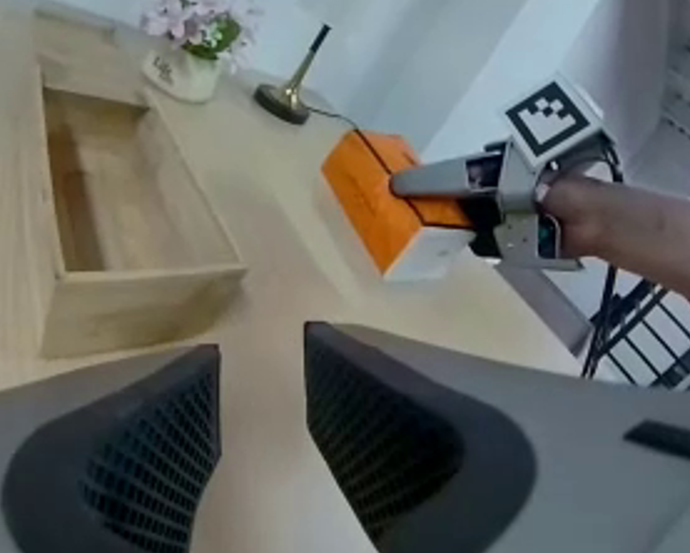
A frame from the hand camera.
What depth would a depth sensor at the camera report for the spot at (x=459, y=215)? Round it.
0.36 metres
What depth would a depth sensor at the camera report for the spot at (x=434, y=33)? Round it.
1.05 metres
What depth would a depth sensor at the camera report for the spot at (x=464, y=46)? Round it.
1.02 metres
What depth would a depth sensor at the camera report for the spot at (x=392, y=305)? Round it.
0.45 metres
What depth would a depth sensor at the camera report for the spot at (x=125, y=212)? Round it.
0.28 metres
